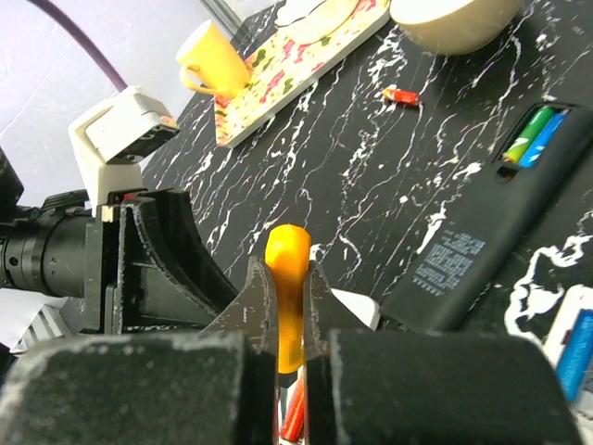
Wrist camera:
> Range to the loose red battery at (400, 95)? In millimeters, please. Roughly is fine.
The z-distance from the camera to the loose red battery at (400, 95) is 349 mm.
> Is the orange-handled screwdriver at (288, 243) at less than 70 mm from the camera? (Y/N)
N
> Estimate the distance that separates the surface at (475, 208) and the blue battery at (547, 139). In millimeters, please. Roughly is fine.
A straight line from the surface at (475, 208) to the blue battery at (547, 139) would be 60 mm long.
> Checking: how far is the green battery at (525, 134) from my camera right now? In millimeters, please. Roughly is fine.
The distance from the camera to the green battery at (525, 134) is 236 mm.
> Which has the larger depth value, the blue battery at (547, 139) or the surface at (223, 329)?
Of the blue battery at (547, 139) and the surface at (223, 329), the more distant from the viewpoint is the blue battery at (547, 139).
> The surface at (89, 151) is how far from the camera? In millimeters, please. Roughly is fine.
The estimated depth of the surface at (89, 151) from the camera is 205 mm.
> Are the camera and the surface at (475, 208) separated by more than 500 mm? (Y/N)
N
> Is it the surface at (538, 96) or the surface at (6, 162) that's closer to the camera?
Between the surface at (538, 96) and the surface at (6, 162), the one closer to the camera is the surface at (6, 162).
